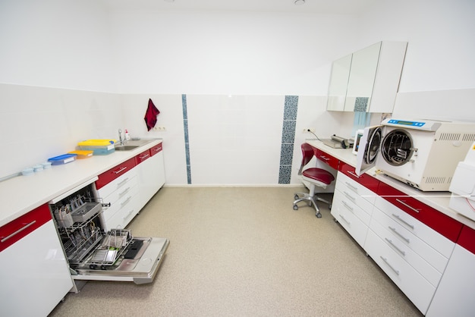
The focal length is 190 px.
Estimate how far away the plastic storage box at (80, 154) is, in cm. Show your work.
Edges: (68, 152), (93, 152)
True size ≈ 28.3 cm
Size in pixels = 93 − 68 = 25 px
Depth = focal length × true size / size in pixels = 190 × 28.3 / 25 = 215.1 cm
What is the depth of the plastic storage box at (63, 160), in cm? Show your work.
Edges: (47, 161), (76, 155)
True size ≈ 29.6 cm
Size in pixels = √((76 − 47)² + (161 − 155)²) = 30 px
Depth = focal length × true size / size in pixels = 190 × 29.6 / 30 = 187.5 cm
